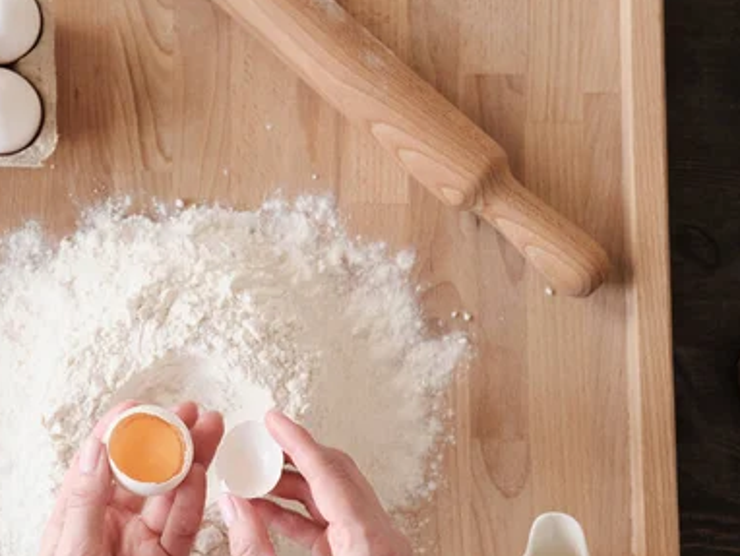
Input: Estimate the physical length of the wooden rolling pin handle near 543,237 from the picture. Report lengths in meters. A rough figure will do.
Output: I'd guess 0.08 meters.
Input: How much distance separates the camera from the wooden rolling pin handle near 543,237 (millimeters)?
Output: Roughly 854 millimeters from the viewpoint.
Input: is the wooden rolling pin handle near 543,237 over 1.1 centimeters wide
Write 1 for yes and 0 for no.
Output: 1
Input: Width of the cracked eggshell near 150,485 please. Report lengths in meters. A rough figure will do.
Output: Probably around 0.04 meters.
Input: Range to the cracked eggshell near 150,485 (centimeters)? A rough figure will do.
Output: Maybe 76 centimeters.
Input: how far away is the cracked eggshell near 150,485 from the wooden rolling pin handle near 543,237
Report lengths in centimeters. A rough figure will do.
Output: Around 25 centimeters.
